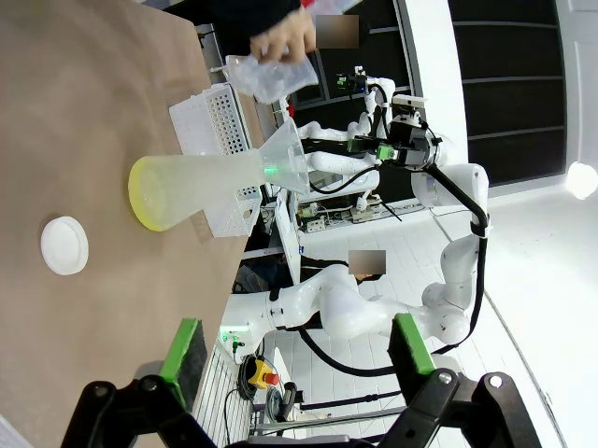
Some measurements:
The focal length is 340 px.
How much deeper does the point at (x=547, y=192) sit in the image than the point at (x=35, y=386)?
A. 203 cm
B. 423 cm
B
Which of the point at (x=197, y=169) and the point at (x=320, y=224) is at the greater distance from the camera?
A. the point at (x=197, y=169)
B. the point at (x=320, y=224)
B
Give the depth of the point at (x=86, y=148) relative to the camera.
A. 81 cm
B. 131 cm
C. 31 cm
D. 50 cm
C
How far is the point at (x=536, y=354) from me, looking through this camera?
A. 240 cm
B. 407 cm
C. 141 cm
A
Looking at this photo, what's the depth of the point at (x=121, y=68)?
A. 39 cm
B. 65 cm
A
